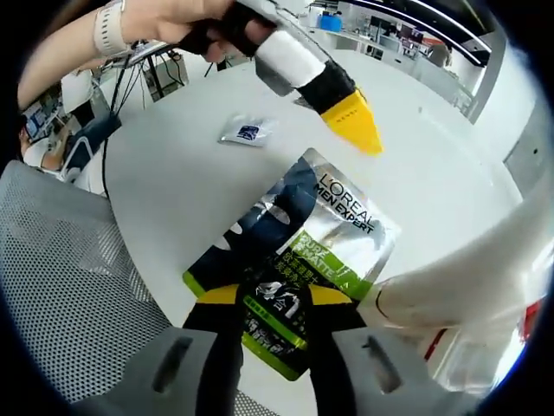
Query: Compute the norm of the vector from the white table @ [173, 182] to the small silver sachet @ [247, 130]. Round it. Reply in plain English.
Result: Roughly 11 centimetres in a straight line.
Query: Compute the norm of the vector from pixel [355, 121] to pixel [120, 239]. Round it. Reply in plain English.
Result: Roughly 23 centimetres in a straight line.
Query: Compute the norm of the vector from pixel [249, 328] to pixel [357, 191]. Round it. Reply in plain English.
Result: Roughly 15 centimetres in a straight line.
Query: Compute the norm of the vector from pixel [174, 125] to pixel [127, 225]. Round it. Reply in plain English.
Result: Roughly 16 centimetres in a straight line.
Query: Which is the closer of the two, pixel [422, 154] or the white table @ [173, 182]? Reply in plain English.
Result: Looks like the white table @ [173, 182].
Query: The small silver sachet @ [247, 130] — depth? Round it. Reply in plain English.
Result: Close to 21 centimetres.
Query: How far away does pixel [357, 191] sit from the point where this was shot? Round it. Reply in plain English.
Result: Roughly 16 centimetres from the viewpoint.
